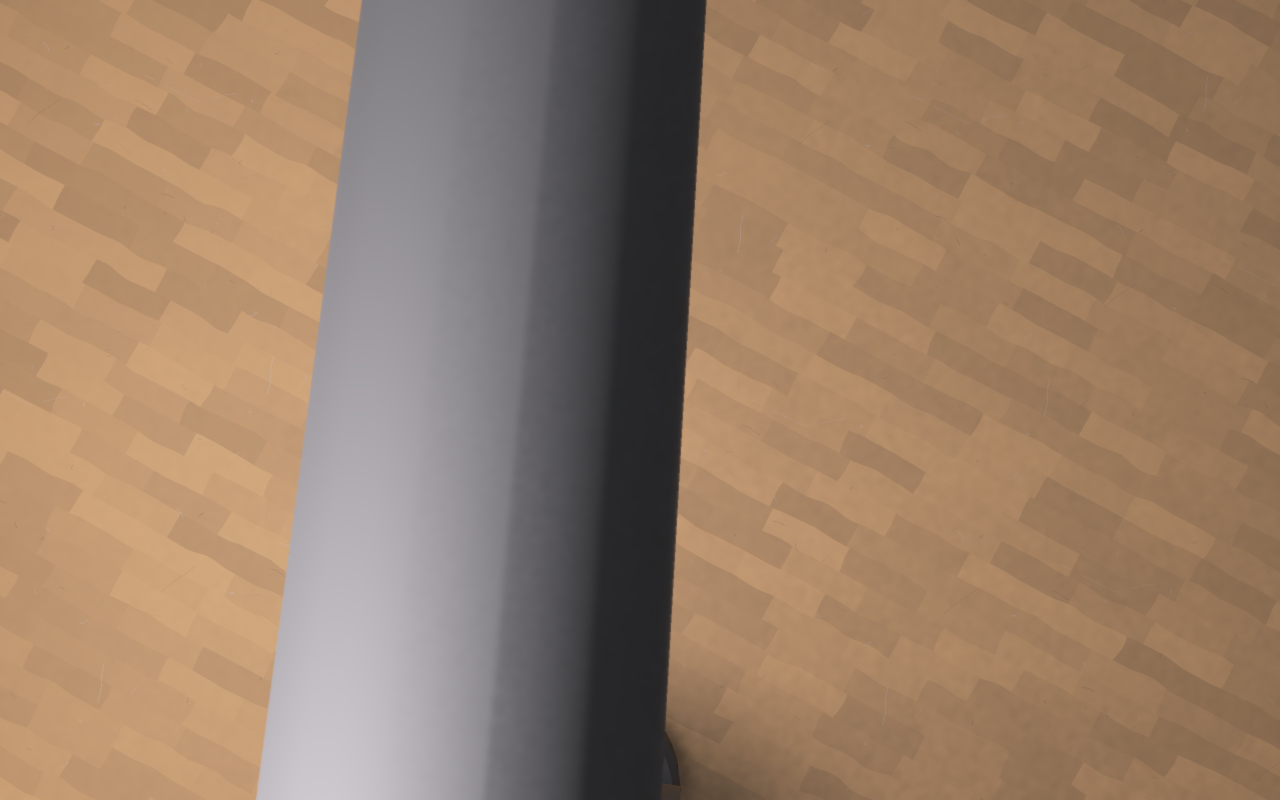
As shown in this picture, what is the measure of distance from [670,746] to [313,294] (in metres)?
0.30

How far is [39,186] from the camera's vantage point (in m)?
0.76

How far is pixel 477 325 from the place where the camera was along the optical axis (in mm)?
195

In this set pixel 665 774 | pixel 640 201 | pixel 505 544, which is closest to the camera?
pixel 505 544

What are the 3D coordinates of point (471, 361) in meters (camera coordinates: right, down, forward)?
(-0.023, -0.005, 0.194)

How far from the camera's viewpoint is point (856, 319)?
2.493 ft

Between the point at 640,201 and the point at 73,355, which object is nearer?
the point at 640,201

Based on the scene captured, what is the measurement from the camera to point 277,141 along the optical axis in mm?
764

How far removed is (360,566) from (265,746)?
0.03m

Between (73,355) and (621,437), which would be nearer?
(621,437)

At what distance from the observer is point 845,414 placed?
0.76 m

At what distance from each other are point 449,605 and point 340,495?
23 millimetres

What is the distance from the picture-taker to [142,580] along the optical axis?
0.75 metres

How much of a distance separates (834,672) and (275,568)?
0.970ft

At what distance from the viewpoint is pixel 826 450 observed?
2.482 ft

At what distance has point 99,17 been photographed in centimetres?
76.7

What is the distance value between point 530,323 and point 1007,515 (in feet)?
1.97

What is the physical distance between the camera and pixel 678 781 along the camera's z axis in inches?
28.24

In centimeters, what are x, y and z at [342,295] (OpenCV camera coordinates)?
(-4.3, -1.5, 20.7)

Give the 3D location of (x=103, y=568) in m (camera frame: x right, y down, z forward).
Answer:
(-0.279, 0.088, 0.754)

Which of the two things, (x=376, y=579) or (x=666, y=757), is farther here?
(x=666, y=757)

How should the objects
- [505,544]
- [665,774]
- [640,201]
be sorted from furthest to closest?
[665,774], [640,201], [505,544]

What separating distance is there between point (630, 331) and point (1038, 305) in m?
0.60
